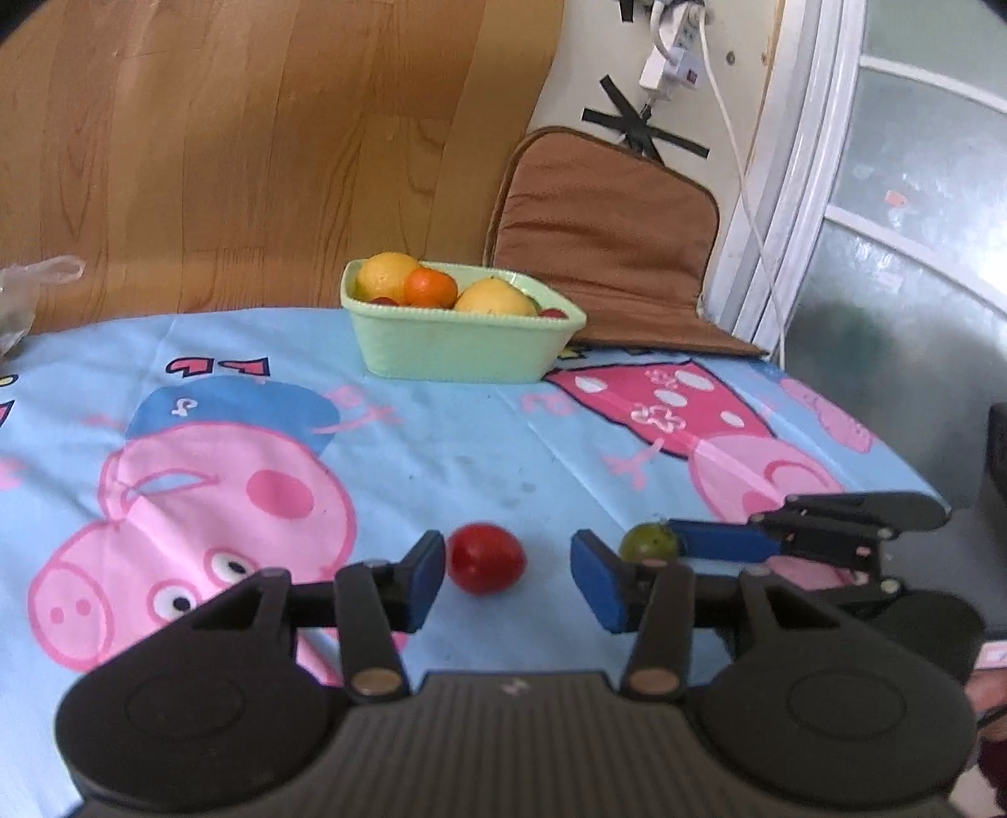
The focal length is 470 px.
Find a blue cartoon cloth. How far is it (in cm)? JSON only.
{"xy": [173, 458], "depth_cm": 18.9}
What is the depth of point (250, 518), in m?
0.175
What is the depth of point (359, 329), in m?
0.283
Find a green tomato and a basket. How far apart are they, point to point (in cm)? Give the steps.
Green tomato: at (648, 540), depth ≈ 18.8 cm
Basket: at (403, 341), depth ≈ 28.3 cm
Gap in the image plane ≈ 16.1 cm
Depth gap = 28.3 − 18.8 = 9.5 cm
Straight-line distance = √(gap in the image plane² + depth gap²) = √(16.1² + 9.5²) = 18.7 cm
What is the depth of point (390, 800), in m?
0.038
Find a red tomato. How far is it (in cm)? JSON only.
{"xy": [488, 560], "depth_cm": 15.2}
